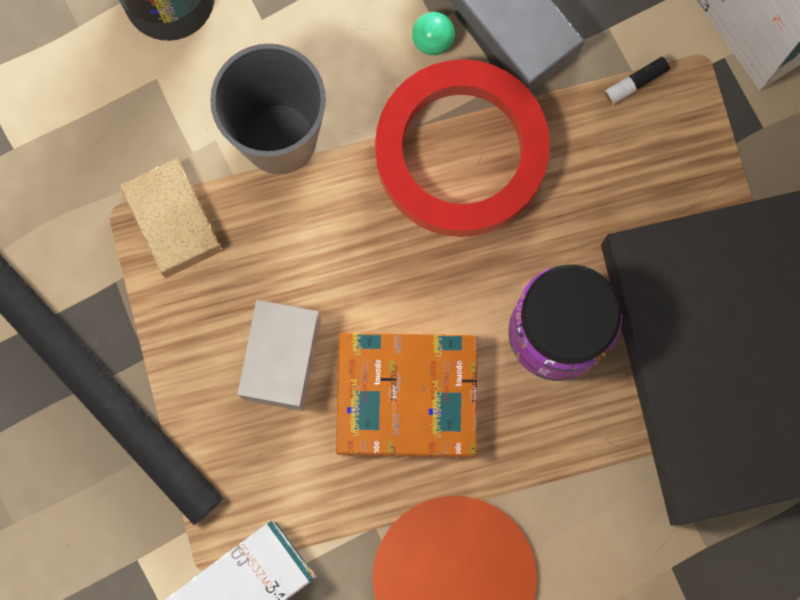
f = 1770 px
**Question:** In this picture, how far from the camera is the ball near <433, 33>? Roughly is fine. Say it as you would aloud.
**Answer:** one hundred twelve centimetres

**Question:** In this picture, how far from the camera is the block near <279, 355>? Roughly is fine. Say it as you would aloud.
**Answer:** one hundred seven centimetres

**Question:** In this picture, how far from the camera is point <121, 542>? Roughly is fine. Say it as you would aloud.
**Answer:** one hundred ten centimetres

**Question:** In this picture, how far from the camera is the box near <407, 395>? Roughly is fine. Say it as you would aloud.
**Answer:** one hundred nine centimetres

